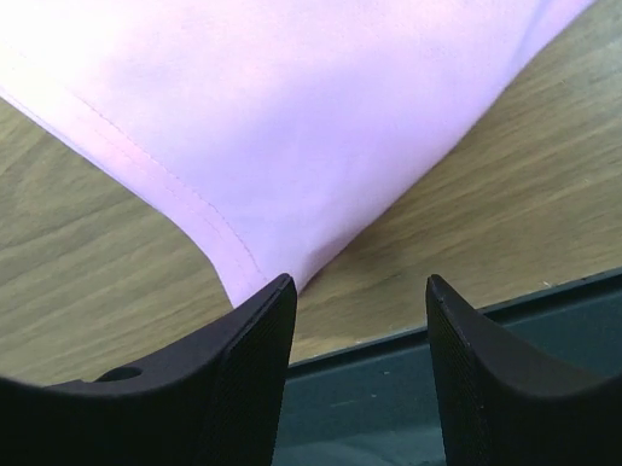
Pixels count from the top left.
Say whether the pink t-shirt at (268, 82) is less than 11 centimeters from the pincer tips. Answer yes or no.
Yes.
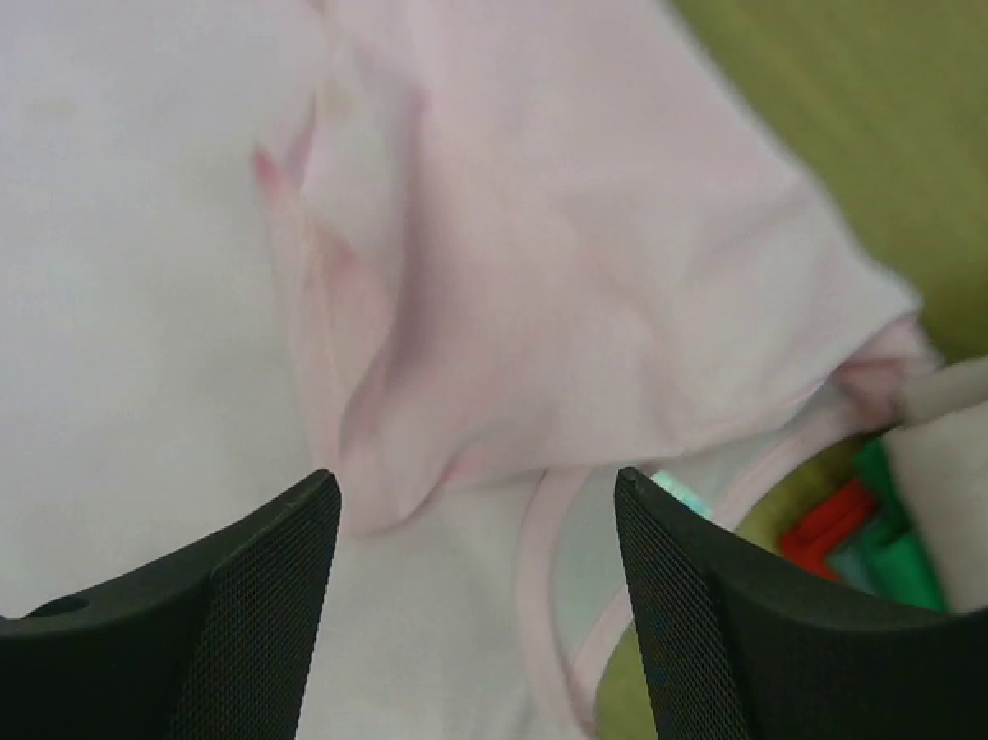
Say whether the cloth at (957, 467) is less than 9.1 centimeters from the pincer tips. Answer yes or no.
No.
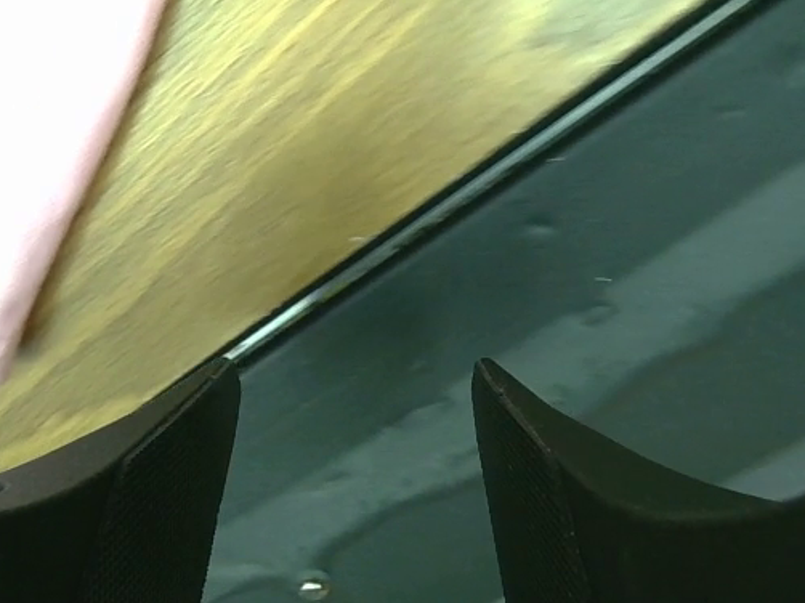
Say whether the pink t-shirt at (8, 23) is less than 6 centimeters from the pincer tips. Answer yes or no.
No.
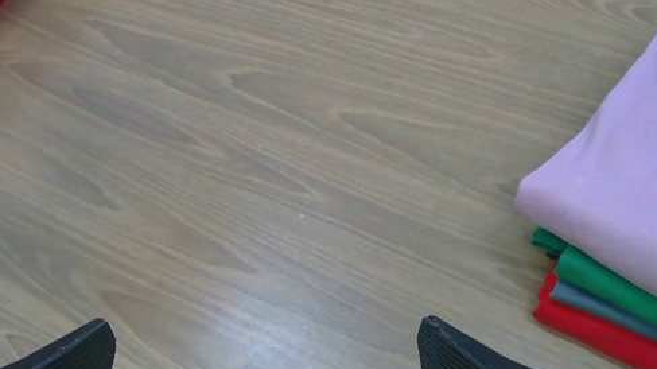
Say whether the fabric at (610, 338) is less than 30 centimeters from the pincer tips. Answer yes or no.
Yes.
